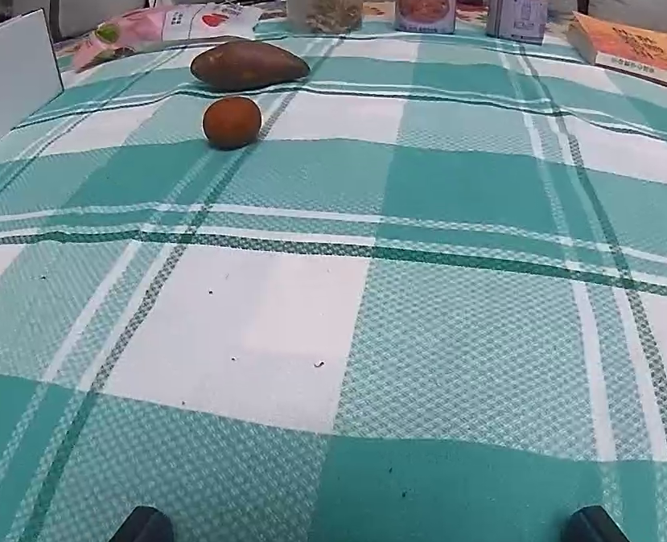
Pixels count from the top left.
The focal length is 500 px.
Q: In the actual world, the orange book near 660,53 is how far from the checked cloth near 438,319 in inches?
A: roughly 19.2 inches
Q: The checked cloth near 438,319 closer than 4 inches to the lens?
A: Nope.
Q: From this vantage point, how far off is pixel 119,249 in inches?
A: Close to 7.8 inches.
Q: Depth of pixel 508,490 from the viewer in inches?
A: I'd say 4.3 inches.
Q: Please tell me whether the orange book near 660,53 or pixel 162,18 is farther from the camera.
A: My answer is pixel 162,18.
